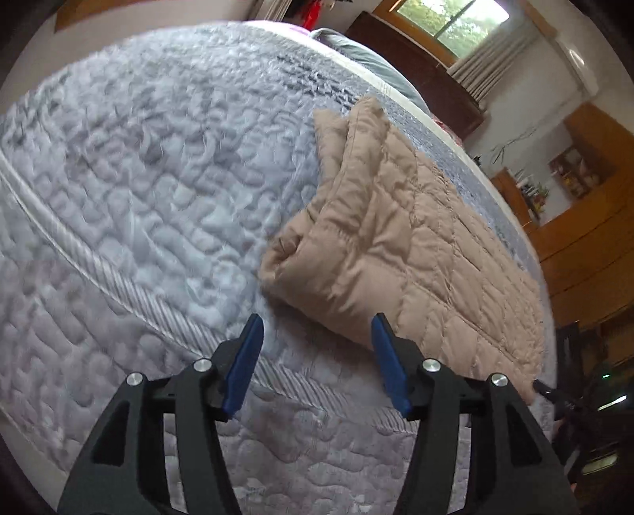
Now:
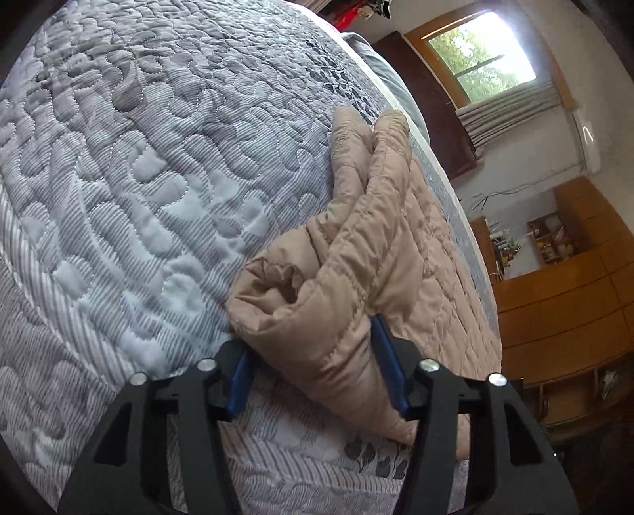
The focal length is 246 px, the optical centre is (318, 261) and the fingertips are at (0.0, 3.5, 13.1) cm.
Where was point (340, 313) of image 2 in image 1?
[330, 255]
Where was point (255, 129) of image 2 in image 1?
[254, 149]
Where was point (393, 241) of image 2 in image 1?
[370, 202]
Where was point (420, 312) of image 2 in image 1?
[417, 255]
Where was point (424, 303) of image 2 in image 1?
[420, 247]
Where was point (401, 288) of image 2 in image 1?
[391, 236]
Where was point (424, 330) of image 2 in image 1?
[427, 269]
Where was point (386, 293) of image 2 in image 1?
[376, 241]
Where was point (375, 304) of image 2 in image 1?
[370, 251]
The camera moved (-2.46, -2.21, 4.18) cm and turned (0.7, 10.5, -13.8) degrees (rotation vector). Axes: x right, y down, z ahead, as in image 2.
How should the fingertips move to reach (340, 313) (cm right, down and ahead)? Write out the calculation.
In image 1: (330, 255)
Lens distortion: small
Corrected for the turn = (330, 255) rotated by (-0.7, -10.5, 13.8) degrees = (286, 256)
Shift in y = 256 - 313 = -57 px
Pixels from centre = 256 - 261 = -5 px
Depth = (focal length × move down - pixels from centre × move ahead) / shift = (246 × (-2.21) - (-5) × 4.18) / (-57) = (-543.66 - (-20.9)) / (-57) = -522.76 / (-57) = 9.2 cm
Right of the camera = (x - centre x) × depth / focal length = (340 - 318) × 9.2 / 246 = 0.8 cm
Down from the camera = (y - centre y) × depth / focal length = (313 - 261) × 9.2 / 246 = 1.9 cm
From the fingertips = (right, down, depth) - fingertips = (0.8, 1.9, 9.2) - (0.0, 3.5, 13.1) = (0.8, -1.6, -3.9) cm
Would closing now pinch that exact spot? no
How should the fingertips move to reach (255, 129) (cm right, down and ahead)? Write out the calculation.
In image 1: (254, 149)
Lens distortion: too large to triangulate
Depth by eye ≈ 15.3 cm
Right of the camera ≈ -4.5 cm
Down from the camera ≈ -9.4 cm
From the fingertips = (right, down, depth) - fingertips = (-4.5, -9.4, 15.3) - (0.0, 3.5, 13.1) = (-4.5, -12.9, 2.2) cm
Would closing now pinch that exact spot? no
